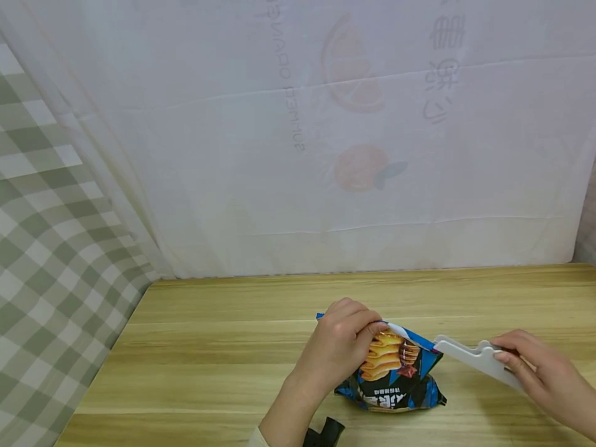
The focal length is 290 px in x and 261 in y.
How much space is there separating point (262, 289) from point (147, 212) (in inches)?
11.70

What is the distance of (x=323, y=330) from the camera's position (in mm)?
353

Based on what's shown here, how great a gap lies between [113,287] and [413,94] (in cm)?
69.0

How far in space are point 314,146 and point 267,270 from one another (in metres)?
0.354

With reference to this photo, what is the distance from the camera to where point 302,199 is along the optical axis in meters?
0.548

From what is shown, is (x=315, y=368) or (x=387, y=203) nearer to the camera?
(x=315, y=368)

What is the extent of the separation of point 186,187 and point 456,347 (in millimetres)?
512

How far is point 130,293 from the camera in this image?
674 millimetres

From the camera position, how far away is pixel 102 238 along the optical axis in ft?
1.940

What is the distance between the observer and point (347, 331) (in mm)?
339

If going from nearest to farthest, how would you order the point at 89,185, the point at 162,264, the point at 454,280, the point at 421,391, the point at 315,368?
the point at 315,368, the point at 421,391, the point at 89,185, the point at 454,280, the point at 162,264

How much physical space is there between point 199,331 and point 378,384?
38.1cm

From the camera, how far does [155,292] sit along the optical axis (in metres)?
0.703

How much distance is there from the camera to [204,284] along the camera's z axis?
0.704m

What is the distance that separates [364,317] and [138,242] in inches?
19.94

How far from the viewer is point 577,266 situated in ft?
1.898

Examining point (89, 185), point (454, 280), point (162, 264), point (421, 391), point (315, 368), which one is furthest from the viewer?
point (162, 264)

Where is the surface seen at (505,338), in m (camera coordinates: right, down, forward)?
(0.275, 0.169, 0.366)

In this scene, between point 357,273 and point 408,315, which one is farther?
point 357,273

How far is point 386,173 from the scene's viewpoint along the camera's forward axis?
1.640 ft

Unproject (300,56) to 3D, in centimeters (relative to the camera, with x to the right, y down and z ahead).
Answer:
(0.4, -24.6, 38.5)

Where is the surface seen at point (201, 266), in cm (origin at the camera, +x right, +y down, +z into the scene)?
(-22.5, 11.2, 69.5)

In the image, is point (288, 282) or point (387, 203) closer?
point (387, 203)
